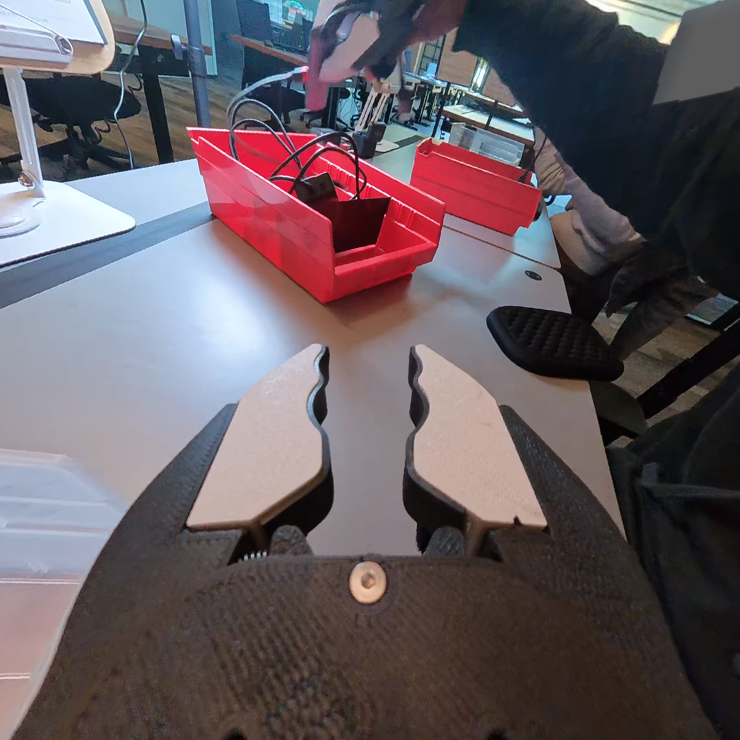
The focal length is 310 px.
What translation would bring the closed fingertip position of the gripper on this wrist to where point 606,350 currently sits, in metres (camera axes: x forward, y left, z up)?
(0.279, -0.322, 0.017)

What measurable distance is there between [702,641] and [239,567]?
0.31 m

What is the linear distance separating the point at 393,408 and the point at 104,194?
1.669 feet

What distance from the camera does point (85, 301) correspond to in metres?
0.29

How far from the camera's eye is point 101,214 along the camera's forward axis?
39.3cm

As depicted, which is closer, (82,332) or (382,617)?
(382,617)

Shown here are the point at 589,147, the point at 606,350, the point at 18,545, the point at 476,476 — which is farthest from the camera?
the point at 606,350

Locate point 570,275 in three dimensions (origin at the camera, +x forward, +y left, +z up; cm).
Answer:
(95.7, -61.7, 29.2)

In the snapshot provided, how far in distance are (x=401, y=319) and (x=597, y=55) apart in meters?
0.31

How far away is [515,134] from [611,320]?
1.40m

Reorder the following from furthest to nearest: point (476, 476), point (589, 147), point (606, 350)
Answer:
point (606, 350)
point (589, 147)
point (476, 476)

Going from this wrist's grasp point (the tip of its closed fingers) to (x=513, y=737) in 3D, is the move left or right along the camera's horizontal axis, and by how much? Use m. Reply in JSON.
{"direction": "right", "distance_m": 0.017}

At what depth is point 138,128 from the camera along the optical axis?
265.6 centimetres

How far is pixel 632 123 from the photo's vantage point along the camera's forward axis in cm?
30.8

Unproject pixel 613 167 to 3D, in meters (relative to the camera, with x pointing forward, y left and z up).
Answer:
(0.340, -0.267, 0.221)

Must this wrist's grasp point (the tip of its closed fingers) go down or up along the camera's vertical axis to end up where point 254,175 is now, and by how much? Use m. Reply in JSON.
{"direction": "up", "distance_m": 0.204}

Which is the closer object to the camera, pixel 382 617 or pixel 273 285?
pixel 382 617

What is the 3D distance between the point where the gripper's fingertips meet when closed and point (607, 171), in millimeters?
393

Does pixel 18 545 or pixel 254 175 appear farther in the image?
pixel 254 175

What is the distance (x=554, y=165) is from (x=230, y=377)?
115.5 centimetres

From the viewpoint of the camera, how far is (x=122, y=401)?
0.23 metres

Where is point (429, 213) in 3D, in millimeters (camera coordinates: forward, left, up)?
(442, -84, 223)

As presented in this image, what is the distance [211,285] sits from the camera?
355 mm

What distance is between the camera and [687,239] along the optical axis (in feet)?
1.07

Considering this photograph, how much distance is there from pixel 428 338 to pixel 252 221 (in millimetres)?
269

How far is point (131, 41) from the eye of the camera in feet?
4.39

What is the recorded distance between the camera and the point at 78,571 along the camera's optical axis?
0.536 feet
